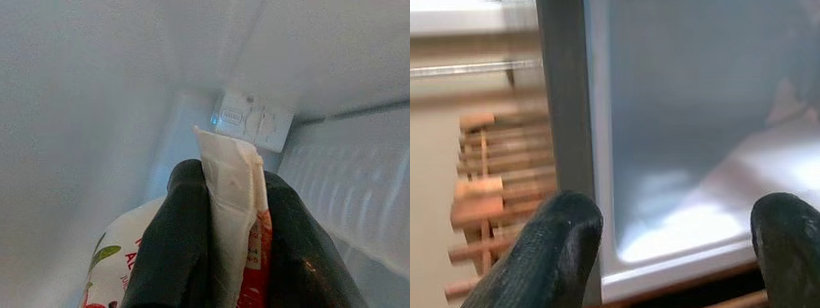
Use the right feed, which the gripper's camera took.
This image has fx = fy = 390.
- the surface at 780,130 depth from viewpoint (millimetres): 474
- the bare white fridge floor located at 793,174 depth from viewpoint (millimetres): 389
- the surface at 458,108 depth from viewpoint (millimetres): 612
